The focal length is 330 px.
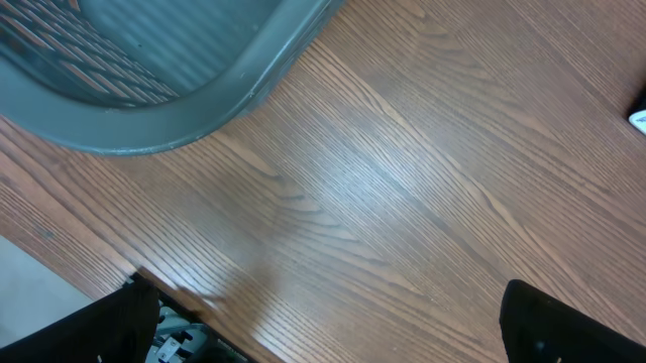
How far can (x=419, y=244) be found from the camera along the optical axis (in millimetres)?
438

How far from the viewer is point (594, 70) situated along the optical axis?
45.3 centimetres

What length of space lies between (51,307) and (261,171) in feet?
0.991

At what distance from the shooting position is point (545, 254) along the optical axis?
1.504ft

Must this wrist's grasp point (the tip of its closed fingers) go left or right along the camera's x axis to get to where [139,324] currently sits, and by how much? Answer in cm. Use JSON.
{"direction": "left", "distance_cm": 4.6}

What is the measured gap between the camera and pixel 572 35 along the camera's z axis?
1.467 ft

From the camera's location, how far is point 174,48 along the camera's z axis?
0.390 m

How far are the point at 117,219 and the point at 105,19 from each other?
237mm

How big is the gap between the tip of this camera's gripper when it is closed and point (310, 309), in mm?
358

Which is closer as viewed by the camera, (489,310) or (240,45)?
(240,45)

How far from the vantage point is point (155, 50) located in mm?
388

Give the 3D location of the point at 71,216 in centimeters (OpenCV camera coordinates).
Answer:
(-30.6, 4.1, 39.2)

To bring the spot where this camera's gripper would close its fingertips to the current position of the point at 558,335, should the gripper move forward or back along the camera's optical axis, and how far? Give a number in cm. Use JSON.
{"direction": "back", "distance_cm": 2.4}

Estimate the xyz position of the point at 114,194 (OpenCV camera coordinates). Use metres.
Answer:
(-0.255, 0.014, 0.395)

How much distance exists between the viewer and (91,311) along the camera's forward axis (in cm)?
7.1

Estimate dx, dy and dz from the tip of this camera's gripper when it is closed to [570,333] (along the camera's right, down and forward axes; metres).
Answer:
(0.053, -0.002, -0.027)

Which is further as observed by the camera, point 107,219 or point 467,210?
point 467,210

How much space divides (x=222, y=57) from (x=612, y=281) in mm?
622

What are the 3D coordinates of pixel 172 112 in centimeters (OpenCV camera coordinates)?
(-6.7, -3.1, 14.3)

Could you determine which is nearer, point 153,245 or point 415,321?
point 153,245

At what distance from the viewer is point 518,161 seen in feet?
1.468

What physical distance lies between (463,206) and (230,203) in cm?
30.7

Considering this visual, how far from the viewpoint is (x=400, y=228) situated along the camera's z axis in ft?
1.424

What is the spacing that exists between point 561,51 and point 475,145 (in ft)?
0.589

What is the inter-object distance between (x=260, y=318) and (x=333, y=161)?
22.2 centimetres
